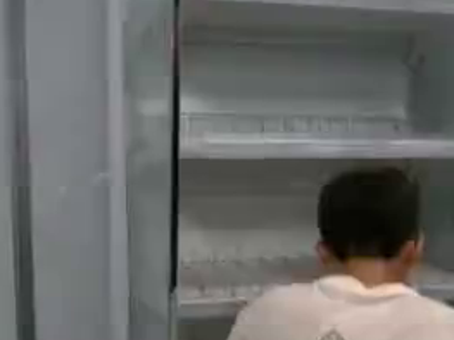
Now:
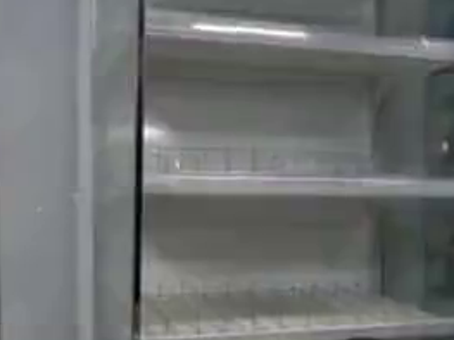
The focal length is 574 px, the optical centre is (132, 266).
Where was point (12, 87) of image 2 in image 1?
[44, 57]
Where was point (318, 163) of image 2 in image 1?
[353, 127]
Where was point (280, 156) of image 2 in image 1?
[314, 121]
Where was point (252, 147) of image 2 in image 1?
[286, 112]
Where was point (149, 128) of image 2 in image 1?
[184, 98]
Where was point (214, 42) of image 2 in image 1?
[245, 2]
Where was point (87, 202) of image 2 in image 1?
[120, 171]
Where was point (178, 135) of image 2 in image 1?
[212, 101]
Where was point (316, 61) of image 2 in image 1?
[352, 21]
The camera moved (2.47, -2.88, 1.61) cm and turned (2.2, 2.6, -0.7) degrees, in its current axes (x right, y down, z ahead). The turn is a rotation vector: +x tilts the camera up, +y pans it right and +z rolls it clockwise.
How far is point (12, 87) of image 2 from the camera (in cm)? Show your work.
Match in image 1: (44, 57)
Lens distortion: small
With the camera's turn undone = (44, 57) rotated by (-2.2, -2.6, 0.7) degrees = (21, 79)
Shift in x = 21 - 12 = 9 px, too small to triangulate
Estimated depth ≈ 180.1 cm
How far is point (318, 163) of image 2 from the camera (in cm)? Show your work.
Match in image 1: (353, 127)
Lens distortion: small
With the camera's turn undone = (353, 127) rotated by (-2.2, -2.6, 0.7) degrees = (323, 155)
Shift in y = 155 - 163 = -8 px, too small to triangulate
Estimated depth ≈ 183.8 cm
